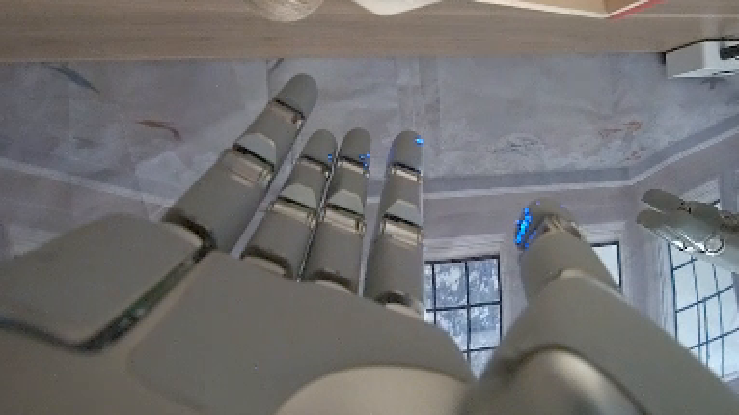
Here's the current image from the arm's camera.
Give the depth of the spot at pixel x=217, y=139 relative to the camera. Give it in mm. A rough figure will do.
Seen from the camera, the spot at pixel x=217, y=139 lies at a depth of 643 millimeters.

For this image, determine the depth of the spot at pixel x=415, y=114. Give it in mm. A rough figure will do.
The spot at pixel x=415, y=114 has a depth from the camera of 721 millimeters.

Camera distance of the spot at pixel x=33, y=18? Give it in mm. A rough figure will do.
From the viewpoint of this photo, the spot at pixel x=33, y=18 is 427 millimeters away.

